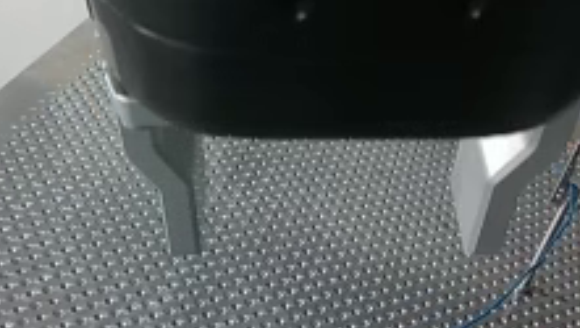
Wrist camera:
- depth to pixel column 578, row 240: 861 millimetres
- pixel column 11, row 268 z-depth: 667 millimetres
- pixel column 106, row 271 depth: 684 millimetres
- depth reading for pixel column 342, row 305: 707 millimetres
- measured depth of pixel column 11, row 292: 645 millimetres
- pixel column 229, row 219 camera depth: 776 millimetres
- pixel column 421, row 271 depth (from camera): 767 millimetres
